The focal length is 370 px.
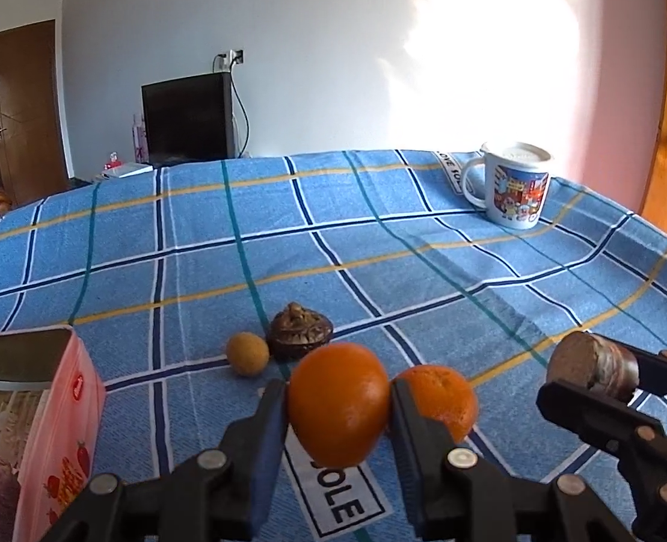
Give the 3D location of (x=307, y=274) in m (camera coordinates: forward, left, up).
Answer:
(0.308, 0.022, -0.002)

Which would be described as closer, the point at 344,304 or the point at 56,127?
the point at 344,304

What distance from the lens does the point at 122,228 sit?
0.34 metres

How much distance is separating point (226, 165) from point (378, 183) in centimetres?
18.4

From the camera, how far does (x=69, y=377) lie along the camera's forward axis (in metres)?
0.14

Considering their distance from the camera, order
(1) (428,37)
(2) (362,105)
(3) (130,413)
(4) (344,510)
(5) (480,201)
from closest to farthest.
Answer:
1. (4) (344,510)
2. (3) (130,413)
3. (5) (480,201)
4. (1) (428,37)
5. (2) (362,105)

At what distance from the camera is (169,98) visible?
5.316 feet

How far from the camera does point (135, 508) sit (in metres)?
0.06

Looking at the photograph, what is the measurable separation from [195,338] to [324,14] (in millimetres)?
1399

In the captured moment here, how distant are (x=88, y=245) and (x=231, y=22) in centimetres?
162.5

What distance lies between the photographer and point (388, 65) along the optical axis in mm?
1139

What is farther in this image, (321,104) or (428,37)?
(321,104)

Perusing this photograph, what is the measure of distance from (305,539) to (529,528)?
0.10 meters

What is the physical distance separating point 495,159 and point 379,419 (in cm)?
38.8

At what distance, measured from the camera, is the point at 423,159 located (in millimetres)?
490

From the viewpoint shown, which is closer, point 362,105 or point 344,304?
point 344,304

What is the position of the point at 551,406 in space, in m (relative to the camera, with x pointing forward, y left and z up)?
(0.117, -0.084, -0.051)

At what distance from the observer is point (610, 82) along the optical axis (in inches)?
28.90

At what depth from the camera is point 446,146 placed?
115.3cm

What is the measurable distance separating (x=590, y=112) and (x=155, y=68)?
2.29 meters

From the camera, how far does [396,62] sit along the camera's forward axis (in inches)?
44.00

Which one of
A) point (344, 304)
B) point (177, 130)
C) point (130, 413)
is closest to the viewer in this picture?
point (130, 413)

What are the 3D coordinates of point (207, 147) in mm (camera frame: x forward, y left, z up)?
(1597, 589, 590)
